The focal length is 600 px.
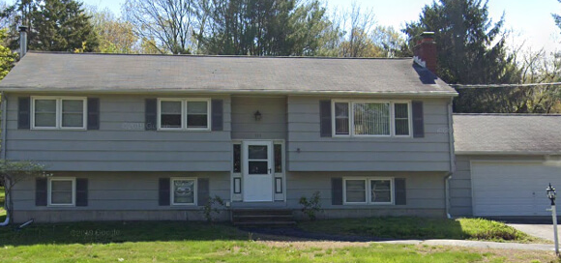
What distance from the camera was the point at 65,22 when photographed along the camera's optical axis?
123 ft

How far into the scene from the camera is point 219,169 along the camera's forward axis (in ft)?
54.8

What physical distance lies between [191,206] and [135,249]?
508 centimetres

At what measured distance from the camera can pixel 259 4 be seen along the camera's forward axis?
119 ft

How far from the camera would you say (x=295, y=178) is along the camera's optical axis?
57.5 ft

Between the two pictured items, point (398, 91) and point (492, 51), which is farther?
point (492, 51)

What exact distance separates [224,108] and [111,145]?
3191 millimetres

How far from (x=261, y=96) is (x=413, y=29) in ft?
79.1

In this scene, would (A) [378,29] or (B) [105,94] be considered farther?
(A) [378,29]

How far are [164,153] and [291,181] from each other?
12.1 feet

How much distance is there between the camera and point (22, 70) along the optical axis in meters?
17.5

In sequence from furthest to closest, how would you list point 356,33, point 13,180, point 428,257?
point 356,33
point 13,180
point 428,257

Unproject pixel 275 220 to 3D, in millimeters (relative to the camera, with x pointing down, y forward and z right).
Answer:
(2436, 16481, -141)

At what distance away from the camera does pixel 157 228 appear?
15.2 metres

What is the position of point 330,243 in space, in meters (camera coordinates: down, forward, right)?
(2.46, 13.27, 1.10)

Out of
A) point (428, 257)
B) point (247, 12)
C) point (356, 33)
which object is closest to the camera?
point (428, 257)

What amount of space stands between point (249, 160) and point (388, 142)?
4056 millimetres

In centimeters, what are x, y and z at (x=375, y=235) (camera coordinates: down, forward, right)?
(255, 1472, 234)

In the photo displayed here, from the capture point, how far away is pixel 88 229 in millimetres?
14940

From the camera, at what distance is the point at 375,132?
17.3 metres

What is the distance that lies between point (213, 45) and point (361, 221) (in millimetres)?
21920

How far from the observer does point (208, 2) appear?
37.5 m

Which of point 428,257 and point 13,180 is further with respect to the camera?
point 13,180
